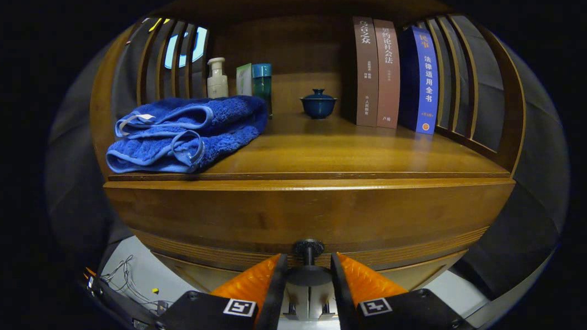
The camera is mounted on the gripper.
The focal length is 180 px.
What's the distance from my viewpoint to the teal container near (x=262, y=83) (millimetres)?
319 mm
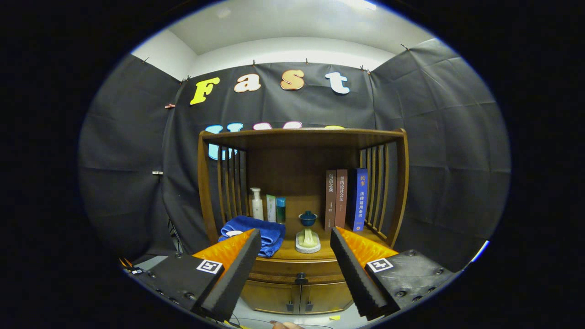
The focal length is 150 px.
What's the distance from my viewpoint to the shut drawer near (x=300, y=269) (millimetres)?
326 mm
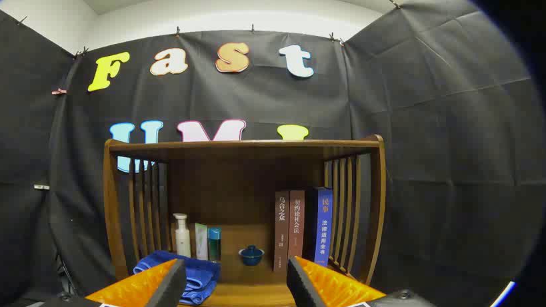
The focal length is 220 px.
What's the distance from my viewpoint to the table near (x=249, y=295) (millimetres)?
395 mm
